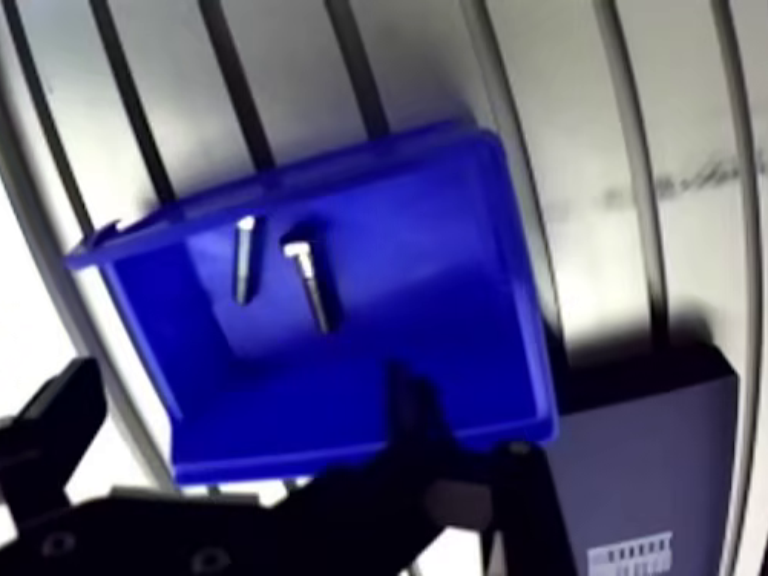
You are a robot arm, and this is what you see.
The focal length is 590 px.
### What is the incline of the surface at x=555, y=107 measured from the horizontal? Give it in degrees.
0

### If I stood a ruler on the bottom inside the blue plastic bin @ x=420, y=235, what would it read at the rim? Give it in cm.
7.3

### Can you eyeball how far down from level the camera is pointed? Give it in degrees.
65

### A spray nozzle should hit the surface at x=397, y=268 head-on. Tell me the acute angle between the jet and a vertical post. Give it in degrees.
1

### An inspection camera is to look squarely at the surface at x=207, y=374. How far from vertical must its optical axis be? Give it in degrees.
64

